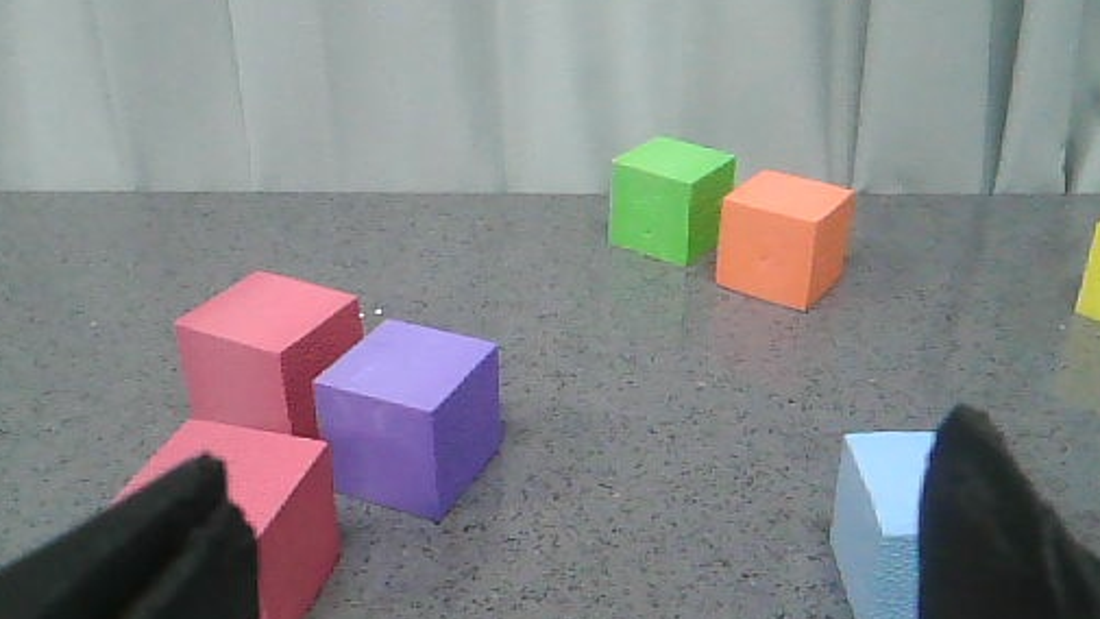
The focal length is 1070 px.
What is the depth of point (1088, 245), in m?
0.74
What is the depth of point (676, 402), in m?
0.56
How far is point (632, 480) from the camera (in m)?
0.51
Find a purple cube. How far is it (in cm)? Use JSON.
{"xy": [410, 423], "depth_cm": 45.4}
